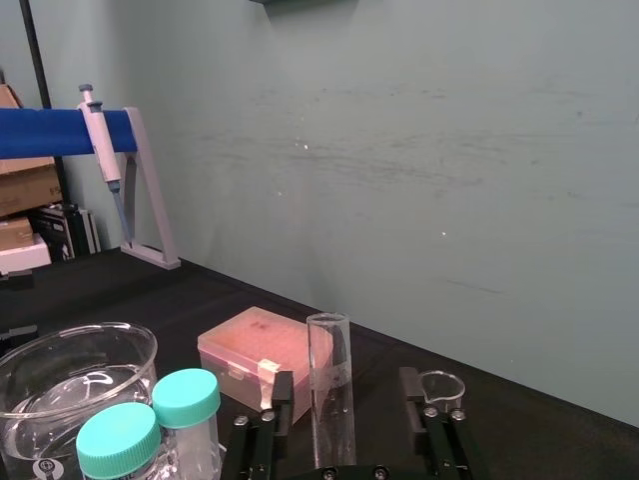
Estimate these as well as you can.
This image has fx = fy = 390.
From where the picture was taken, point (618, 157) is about 20.8 in away.
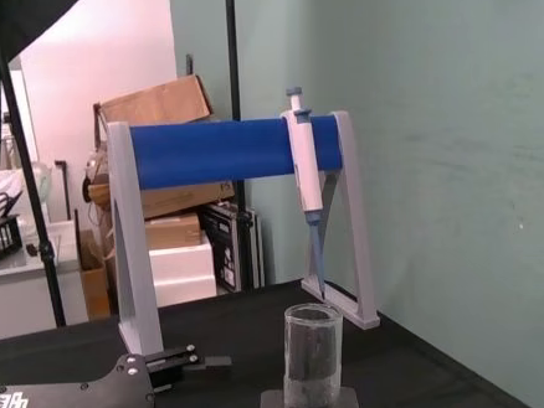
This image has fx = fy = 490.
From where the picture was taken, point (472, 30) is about 32.1 in away.
